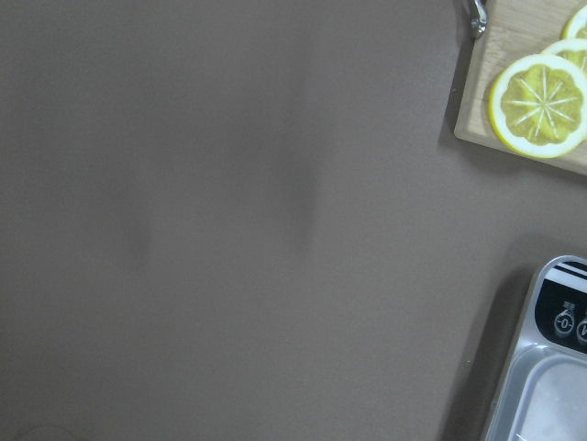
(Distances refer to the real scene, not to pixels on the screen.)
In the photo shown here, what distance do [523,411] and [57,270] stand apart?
10.39 inches

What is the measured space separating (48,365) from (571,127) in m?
0.323

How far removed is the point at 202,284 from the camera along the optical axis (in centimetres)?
24.5

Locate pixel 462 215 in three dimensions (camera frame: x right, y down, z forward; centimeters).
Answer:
(10.3, -0.5, 26.0)

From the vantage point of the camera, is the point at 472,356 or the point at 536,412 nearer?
the point at 536,412

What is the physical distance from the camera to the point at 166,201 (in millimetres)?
243

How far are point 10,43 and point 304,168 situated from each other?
6.97 inches

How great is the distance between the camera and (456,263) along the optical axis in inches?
10.22

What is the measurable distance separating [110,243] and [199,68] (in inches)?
4.40

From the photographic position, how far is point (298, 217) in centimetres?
25.0

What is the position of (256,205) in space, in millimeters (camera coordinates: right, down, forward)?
(-22, -10, 248)

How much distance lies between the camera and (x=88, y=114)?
9.41 inches

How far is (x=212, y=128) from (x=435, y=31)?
0.480 feet

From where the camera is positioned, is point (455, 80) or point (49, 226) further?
point (455, 80)

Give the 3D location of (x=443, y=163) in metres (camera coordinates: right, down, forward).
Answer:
(0.091, -0.036, 0.259)

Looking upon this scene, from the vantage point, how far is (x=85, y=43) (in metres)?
0.239

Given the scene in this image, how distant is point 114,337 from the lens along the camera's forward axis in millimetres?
240

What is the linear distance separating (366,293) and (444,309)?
4.9 centimetres

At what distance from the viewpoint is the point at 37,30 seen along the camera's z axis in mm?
236

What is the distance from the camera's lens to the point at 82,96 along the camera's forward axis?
0.783 feet
